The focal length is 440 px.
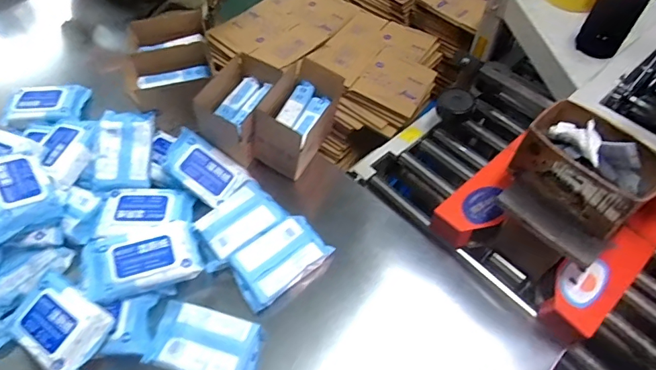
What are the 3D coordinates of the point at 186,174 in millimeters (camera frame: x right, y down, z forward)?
(-274, -21, 850)

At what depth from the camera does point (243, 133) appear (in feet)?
2.767

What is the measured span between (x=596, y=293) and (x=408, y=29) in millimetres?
922

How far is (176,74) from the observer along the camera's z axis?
93.5cm

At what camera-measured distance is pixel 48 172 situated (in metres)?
0.832

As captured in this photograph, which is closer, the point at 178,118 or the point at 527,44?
the point at 178,118

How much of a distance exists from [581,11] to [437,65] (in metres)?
0.401

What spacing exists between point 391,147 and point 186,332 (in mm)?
573

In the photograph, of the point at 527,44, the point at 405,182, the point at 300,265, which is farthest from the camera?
the point at 405,182

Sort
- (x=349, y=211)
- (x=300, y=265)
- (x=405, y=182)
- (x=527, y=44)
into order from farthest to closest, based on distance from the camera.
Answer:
1. (x=405, y=182)
2. (x=527, y=44)
3. (x=349, y=211)
4. (x=300, y=265)

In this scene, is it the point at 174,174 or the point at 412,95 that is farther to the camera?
the point at 412,95

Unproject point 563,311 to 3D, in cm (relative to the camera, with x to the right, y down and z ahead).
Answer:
(38.3, 20.5, 74.4)

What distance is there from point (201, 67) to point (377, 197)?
0.473 metres

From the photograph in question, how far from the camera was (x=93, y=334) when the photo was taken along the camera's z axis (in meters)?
0.666

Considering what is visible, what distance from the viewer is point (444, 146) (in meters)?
1.041

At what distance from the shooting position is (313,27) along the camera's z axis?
1.362 m

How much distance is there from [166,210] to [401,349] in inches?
19.68

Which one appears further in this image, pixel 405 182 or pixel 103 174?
pixel 405 182

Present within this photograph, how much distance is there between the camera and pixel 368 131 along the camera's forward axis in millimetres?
1042

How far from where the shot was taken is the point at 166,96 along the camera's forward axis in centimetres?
88.9

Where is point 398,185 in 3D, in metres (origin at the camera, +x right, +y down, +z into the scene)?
(0.187, 0.002, 1.191)

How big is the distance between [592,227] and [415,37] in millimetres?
794

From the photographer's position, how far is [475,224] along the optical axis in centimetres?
81.4
